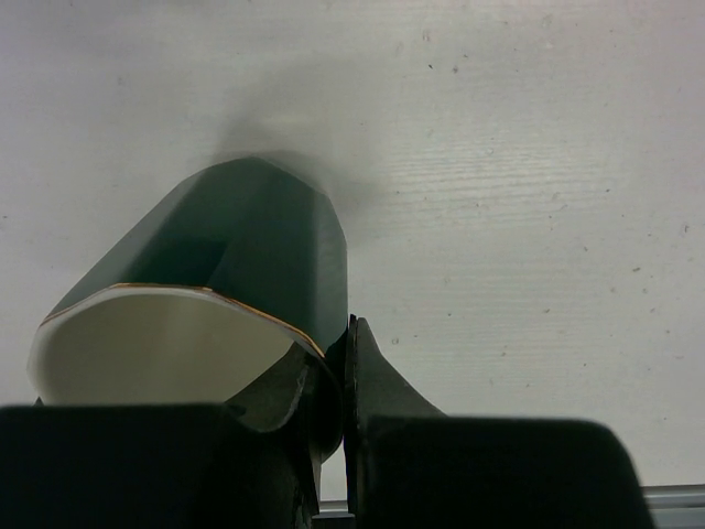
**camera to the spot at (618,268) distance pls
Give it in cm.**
Around 22.8 centimeters.

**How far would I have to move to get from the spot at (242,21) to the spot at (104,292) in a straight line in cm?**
Around 12.9 centimeters.

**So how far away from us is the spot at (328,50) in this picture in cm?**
Around 17.7 centimeters.

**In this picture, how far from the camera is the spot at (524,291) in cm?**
Around 23.5 centimeters.

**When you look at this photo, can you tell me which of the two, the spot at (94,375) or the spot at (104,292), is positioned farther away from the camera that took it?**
The spot at (94,375).

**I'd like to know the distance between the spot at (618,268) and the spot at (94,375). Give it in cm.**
Around 24.2 centimeters.

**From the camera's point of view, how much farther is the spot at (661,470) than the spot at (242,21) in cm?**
Around 13.8 centimeters.

